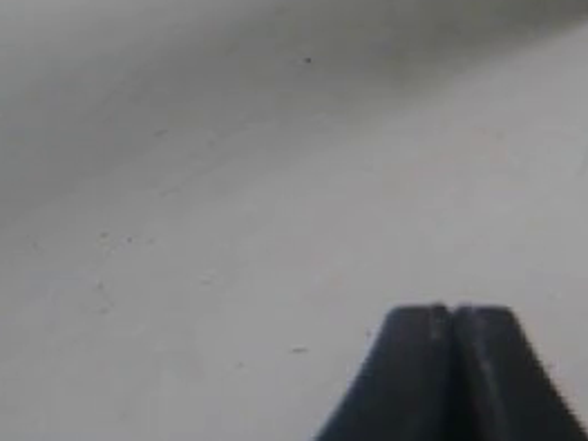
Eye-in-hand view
### Work out how far the spot at pixel 530,323 is from the camera's viewpoint. Use cm.
31.7 cm.

### Work out how far the spot at pixel 314,16 is from the camera's viewpoint. Use cm.
36.4 cm.

### Work out how far the spot at pixel 551,426 is from the camera's viewpoint. Use cm.
9.1 cm.

